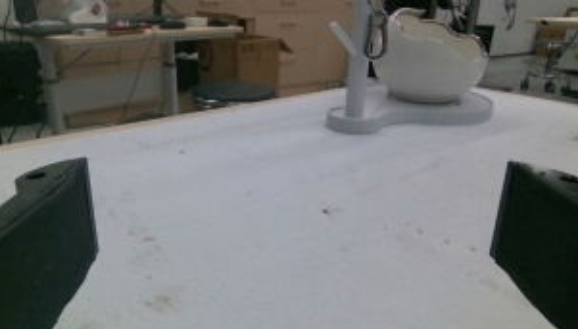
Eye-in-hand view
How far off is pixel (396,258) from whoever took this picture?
Close to 239 millimetres.

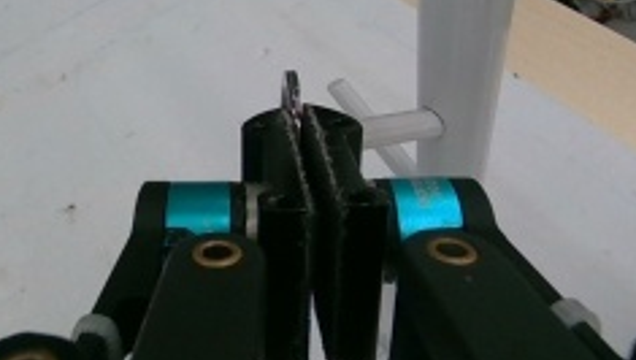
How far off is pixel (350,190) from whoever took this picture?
Close to 84 millimetres.

